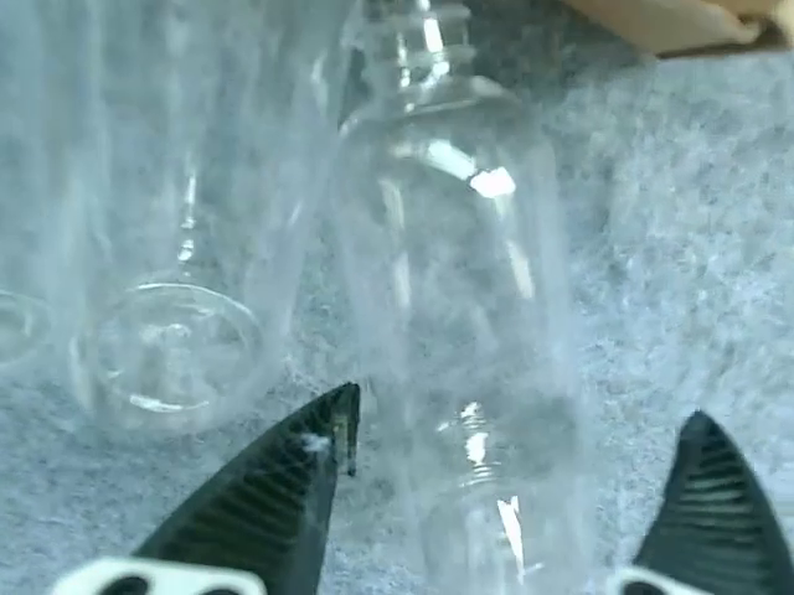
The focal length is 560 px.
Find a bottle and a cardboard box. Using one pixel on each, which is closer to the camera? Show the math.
Bottle: pixel (444, 186), depth ≈ 12.0 cm
Cardboard box: pixel (665, 27), depth ≈ 8.4 cm
Depths: 8.4 < 12.0
Closer to the camera: cardboard box
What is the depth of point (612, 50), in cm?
11.0
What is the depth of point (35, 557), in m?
0.156
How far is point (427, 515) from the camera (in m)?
0.148
